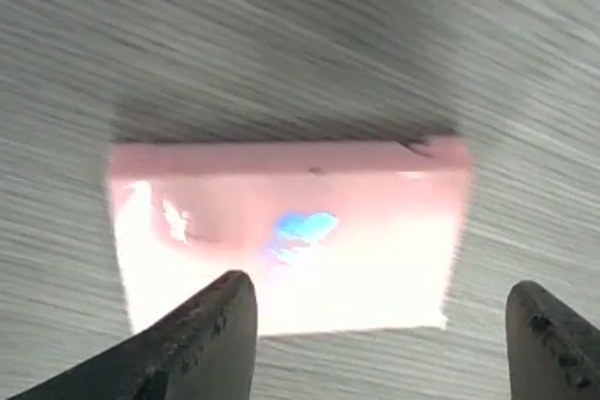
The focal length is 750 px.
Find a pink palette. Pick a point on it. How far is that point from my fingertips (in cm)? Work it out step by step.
Where the fingertips would meet: at (377, 286), depth ≈ 14.9 cm
Pink palette: at (332, 217), depth ≈ 16.0 cm
Ahead = object depth − fingertip depth = 16.0 − 14.9 = 1.1 cm
Right of the fingertips ≈ -1.0 cm
Down from the fingertips ≈ -1.4 cm
Straight-line distance = √(ahead² + right² + down²) = √(1.1² + (-1.0)² + (-1.4)²) = 2.0 cm
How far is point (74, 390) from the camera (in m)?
0.084
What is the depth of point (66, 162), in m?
0.150
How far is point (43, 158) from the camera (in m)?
0.149
